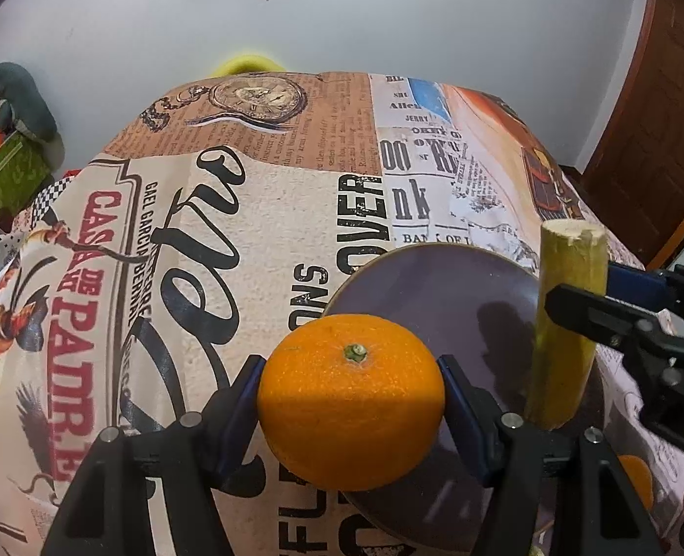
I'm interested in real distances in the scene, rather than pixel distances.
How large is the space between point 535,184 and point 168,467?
403 mm

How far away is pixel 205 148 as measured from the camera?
0.25m

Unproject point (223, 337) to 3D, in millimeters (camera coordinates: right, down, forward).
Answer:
(-70, 35, 166)

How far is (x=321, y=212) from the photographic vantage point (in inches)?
9.54

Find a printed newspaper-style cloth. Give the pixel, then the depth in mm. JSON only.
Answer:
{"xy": [254, 211], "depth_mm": 231}

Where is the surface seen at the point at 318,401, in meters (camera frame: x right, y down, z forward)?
(-0.007, 0.035, 0.080)

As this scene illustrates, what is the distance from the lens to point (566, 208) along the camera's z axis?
300 millimetres

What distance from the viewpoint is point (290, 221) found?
0.23 m

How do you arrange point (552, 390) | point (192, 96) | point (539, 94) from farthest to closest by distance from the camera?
point (539, 94) → point (192, 96) → point (552, 390)

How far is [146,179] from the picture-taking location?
0.24m

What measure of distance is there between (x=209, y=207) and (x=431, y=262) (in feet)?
0.55

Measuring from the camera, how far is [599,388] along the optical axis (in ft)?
0.46

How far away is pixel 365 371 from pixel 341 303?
83mm

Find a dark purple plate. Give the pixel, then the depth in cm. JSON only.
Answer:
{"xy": [450, 289], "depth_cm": 19.0}

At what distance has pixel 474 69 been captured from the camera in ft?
3.32

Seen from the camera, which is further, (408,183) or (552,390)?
(408,183)

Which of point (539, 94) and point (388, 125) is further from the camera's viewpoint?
point (539, 94)

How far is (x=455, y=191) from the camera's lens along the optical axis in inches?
10.87

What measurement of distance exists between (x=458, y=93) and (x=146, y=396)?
1.741 feet
